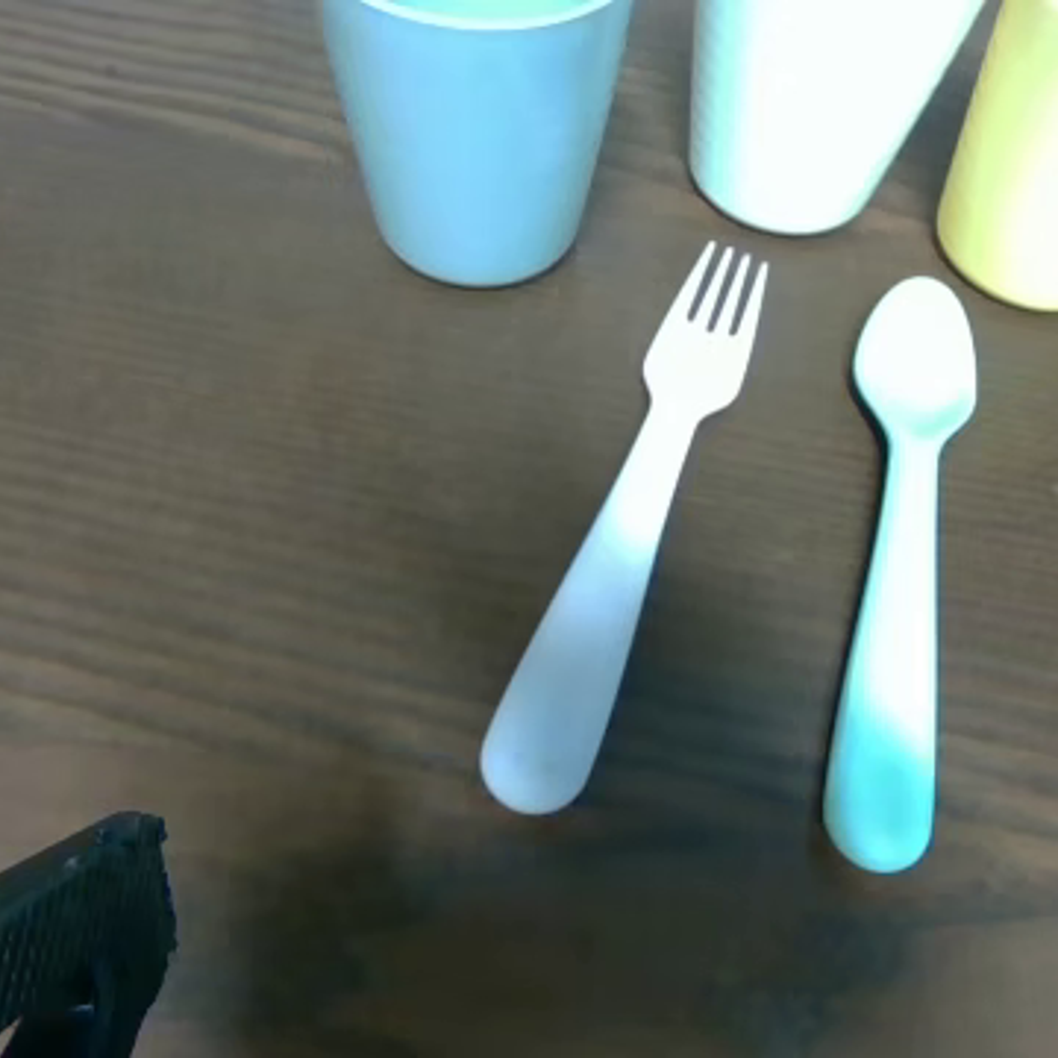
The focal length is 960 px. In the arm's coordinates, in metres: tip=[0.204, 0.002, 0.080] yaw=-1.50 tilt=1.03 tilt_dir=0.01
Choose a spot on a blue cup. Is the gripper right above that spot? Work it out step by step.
Blue cup: at (477, 77)
Spot straight below the gripper: (548, 993)
Offset right in the image ≈ -0.027 m
Offset up in the image ≈ 0.162 m
Image right, in the arm's axes = (cos(yaw), sin(yaw)) = (cos(-1.50), sin(-1.50)) = (0.071, -0.997)
Image up, in the arm's axes = (-sin(yaw), cos(yaw)) = (0.997, 0.071)
Move = offset right · image right + offset up · image up = -0.027 · (0.071, -0.997) + 0.162 · (0.997, 0.071) = (0.160, 0.038) m
Target = tip + move = (0.204, 0.002) + (0.160, 0.038) = (0.364, 0.040) m
Distance to move = √(0.160² + 0.038²) = 0.164 m
Lined up (within 0.02 m)? 0.164 ≥ 0.02, so no
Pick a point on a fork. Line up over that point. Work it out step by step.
Fork: at (542, 739)
Spot straight below the gripper: (548, 993)
Offset right in the image ≈ -0.004 m
Offset up in the image ≈ 0.046 m
Image right, in the arm's axes = (cos(yaw), sin(yaw)) = (cos(-1.50), sin(-1.50)) = (0.071, -0.997)
Image up, in the arm's axes = (-sin(yaw), cos(yaw)) = (0.997, 0.071)
Move = offset right · image right + offset up · image up = -0.004 · (0.071, -0.997) + 0.046 · (0.997, 0.071) = (0.046, 0.007) m
Target = tip + move = (0.204, 0.002) + (0.046, 0.007) = (0.250, 0.009) m
Distance to move = √(0.046² + 0.007²) = 0.047 m
Lined up already (within 0.02 m)? 0.047 ≥ 0.02, so no
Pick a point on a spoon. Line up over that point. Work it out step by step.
Spoon: at (915, 362)
Spot straight below the gripper: (548, 993)
Offset right in the image ≈ 0.090 m
Offset up in the image ≈ 0.153 m
Image right, in the arm's axes = (cos(yaw), sin(yaw)) = (cos(-1.50), sin(-1.50)) = (0.071, -0.997)
Image up, in the arm's axes = (-sin(yaw), cos(yaw)) = (0.997, 0.071)
Move = offset right · image right + offset up · image up = 0.090 · (0.071, -0.997) + 0.153 · (0.997, 0.071) = (0.159, -0.079) m
Target = tip + move = (0.204, 0.002) + (0.159, -0.079) = (0.363, -0.077) m
Distance to move = √(0.159² + (-0.079)²) = 0.178 m
Lined up already (within 0.02 m)? 0.178 ≥ 0.02, so no
